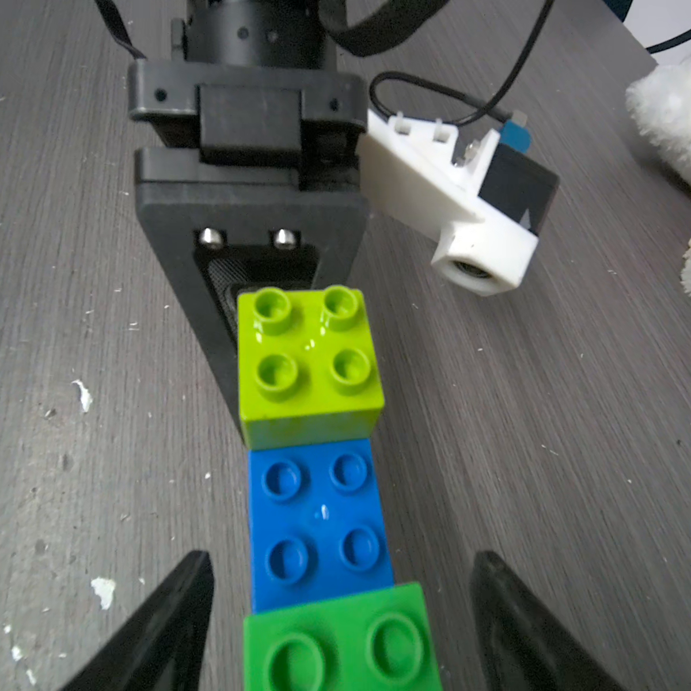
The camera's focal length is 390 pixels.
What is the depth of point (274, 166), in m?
0.113
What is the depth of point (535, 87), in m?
0.359
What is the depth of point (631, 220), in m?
0.289
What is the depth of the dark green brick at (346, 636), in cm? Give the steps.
True size: about 3.2 cm
Edge pixels: (244, 636), (431, 636)
Apparent size = 431 - 244 = 187 px
Depth = focal length * true size / apparent size = 390 * 3.2 / 187 = 6.7 cm
